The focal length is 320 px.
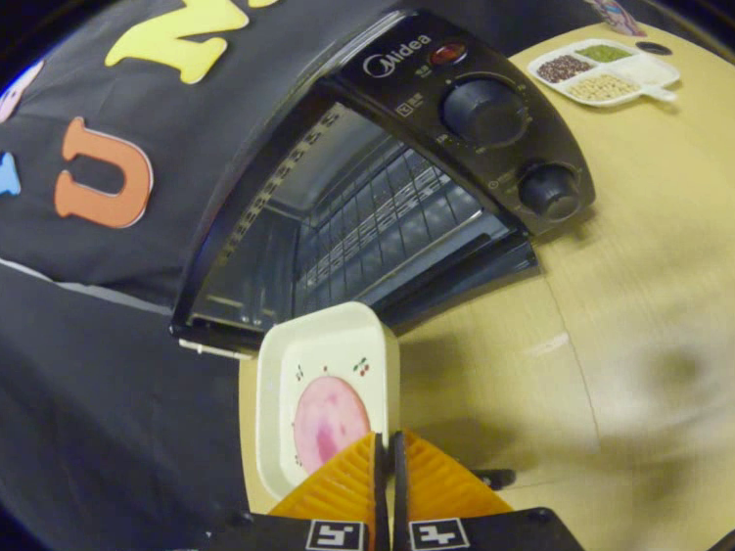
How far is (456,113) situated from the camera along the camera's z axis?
0.355 feet

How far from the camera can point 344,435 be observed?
16.0cm

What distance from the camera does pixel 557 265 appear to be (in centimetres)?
19.9

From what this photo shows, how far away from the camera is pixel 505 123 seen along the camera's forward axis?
109 millimetres

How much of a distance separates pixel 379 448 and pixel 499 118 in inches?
6.63

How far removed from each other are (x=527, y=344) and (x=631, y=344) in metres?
0.076

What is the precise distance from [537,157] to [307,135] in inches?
4.54

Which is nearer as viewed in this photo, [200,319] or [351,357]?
[351,357]

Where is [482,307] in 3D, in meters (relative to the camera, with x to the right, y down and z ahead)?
(0.090, 0.027, 0.234)

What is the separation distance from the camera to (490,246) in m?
0.208

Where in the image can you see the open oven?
[382, 198]

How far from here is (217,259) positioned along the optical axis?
0.708 feet

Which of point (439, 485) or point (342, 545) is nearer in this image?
point (342, 545)

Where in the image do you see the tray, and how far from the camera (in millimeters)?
[322,343], 214 millimeters

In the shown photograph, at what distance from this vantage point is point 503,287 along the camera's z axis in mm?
224

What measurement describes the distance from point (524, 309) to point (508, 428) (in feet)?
0.317

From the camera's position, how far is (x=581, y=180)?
15.1cm

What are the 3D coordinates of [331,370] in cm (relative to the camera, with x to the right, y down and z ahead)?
(-2.4, 7.0, 19.5)

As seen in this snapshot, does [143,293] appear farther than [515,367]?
Yes
